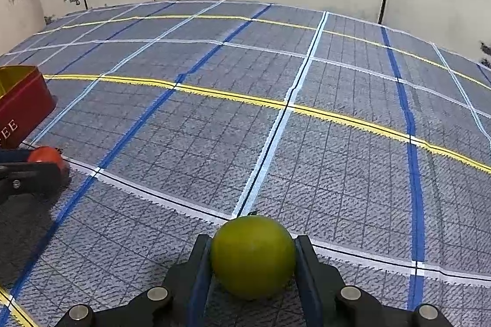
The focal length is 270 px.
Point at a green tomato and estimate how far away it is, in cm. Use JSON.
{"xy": [253, 256], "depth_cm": 9.8}
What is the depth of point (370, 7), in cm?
61.4
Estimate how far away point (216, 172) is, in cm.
16.4
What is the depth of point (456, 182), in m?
0.16
